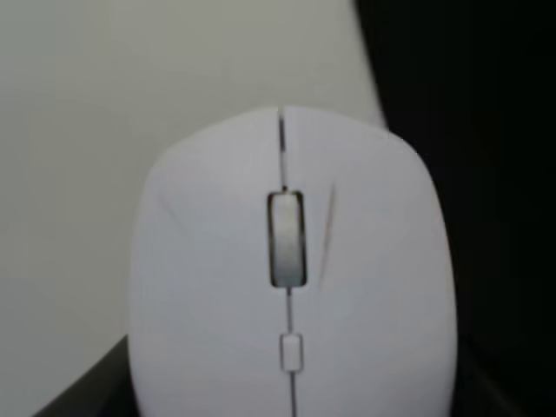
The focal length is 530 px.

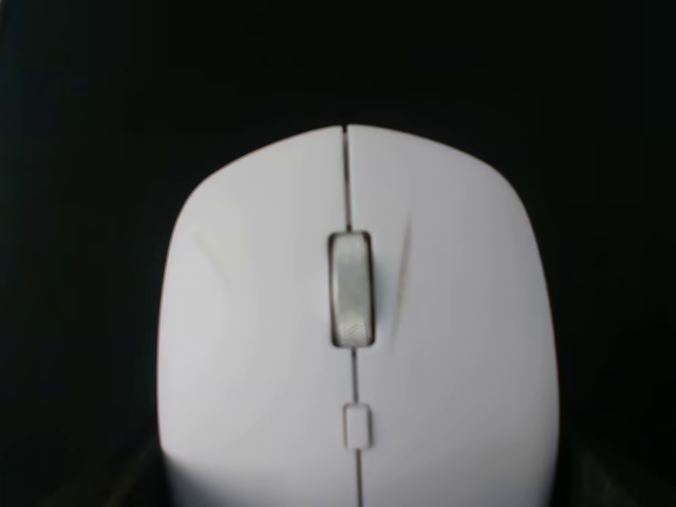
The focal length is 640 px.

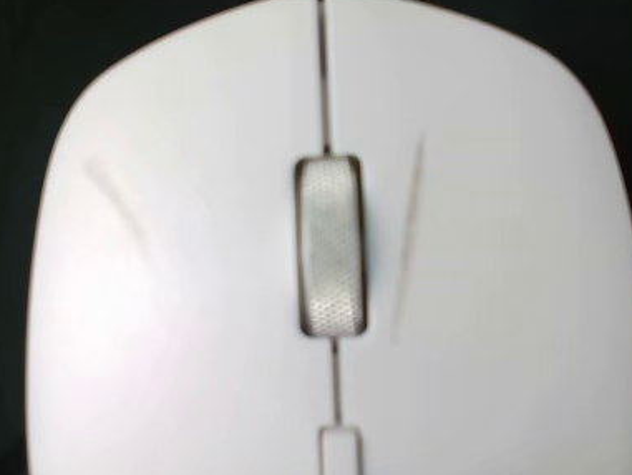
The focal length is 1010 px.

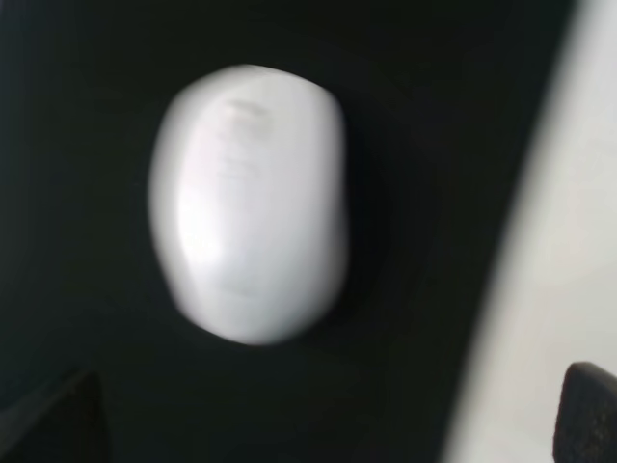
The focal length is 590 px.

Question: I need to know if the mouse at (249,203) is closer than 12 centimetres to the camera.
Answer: no

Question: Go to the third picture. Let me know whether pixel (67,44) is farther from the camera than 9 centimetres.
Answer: yes

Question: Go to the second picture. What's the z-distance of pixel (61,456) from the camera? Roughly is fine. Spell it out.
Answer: twenty centimetres

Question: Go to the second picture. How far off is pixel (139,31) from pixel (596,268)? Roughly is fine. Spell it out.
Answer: fifteen centimetres

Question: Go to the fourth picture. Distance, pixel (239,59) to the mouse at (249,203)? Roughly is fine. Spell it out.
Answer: seven centimetres

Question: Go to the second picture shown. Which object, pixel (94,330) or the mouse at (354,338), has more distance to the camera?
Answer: pixel (94,330)

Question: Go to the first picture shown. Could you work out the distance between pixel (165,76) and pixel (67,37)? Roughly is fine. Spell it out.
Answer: four centimetres

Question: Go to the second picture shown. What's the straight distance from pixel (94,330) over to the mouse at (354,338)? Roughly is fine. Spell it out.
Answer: thirteen centimetres

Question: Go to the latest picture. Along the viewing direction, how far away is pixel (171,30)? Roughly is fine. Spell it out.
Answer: twenty-five centimetres

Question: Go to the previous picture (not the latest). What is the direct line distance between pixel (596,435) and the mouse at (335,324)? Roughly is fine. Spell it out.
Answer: three centimetres

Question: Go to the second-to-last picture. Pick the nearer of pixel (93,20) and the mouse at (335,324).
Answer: the mouse at (335,324)

